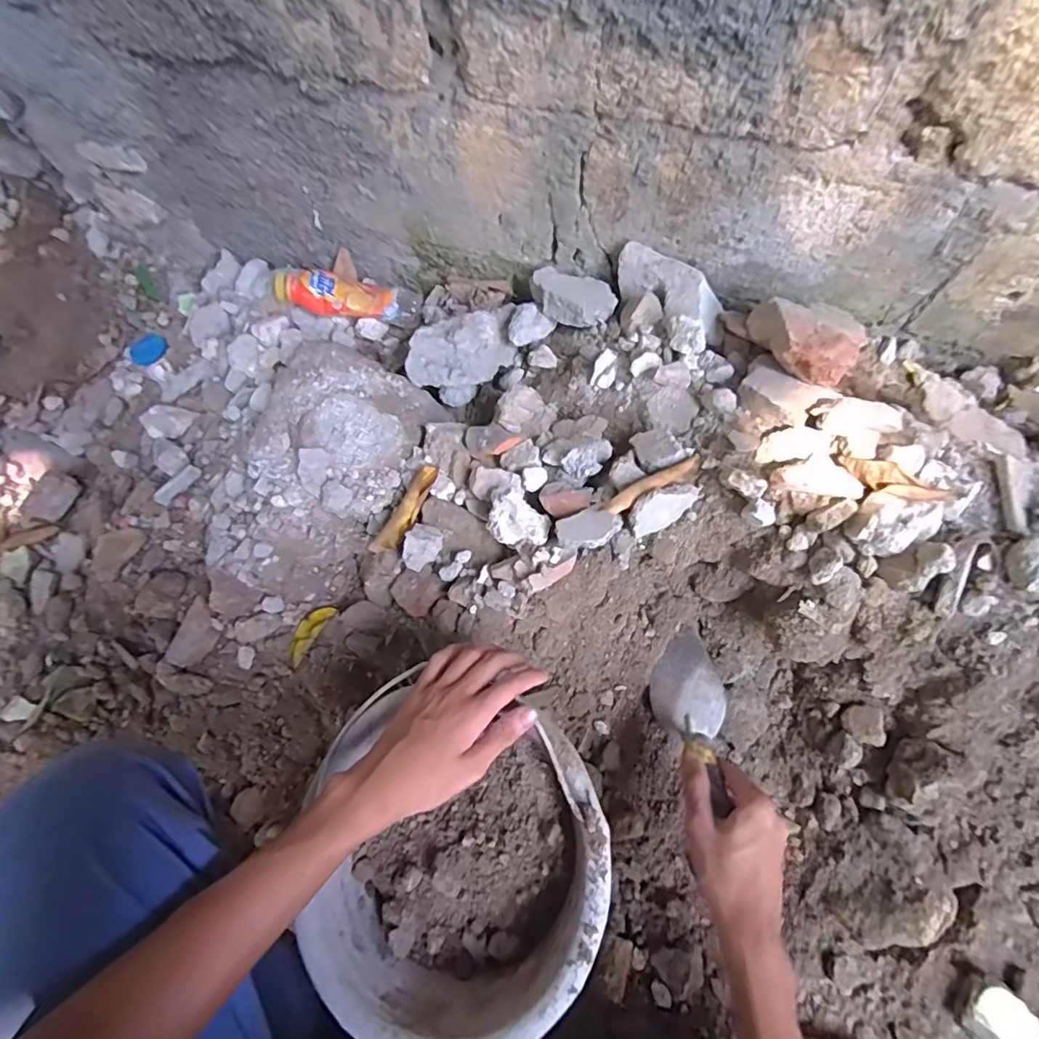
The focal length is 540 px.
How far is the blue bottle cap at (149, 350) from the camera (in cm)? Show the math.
Edges: (130, 362), (165, 338)
Physical size ≈ 6.5 cm
Size in pixels = √((165 − 130)² + (362 − 338)²) = 42 px
Depth = focal length × physical size ÷ size in pixels = 540 × 6.5 ÷ 42 = 83.6 cm
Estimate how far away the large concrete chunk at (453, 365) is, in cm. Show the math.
Edges: (404, 359), (513, 358)
Physical size ≈ 13.8 cm
Size in pixels = √((513 − 404)² + (359 − 358)²) = 109 px
Depth = focal length × physical size ÷ size in pixels = 540 × 13.8 ÷ 109 = 68.4 cm
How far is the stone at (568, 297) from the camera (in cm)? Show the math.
Edges: (529, 282), (617, 305)
Physical size ≈ 11.1 cm
Size in pixels = √((617 − 529)² + (305 − 282)²) = 91 px
Depth = focal length × physical size ÷ size in pixels = 540 × 11.1 ÷ 91 = 65.9 cm
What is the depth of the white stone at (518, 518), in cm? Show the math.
Edges: (487, 521), (550, 521)
Physical size ≈ 6.4 cm
Size in pixels = 550 − 487 = 63 px
Depth = focal length × physical size ÷ size in pixels = 540 × 6.4 ÷ 63 = 54.9 cm
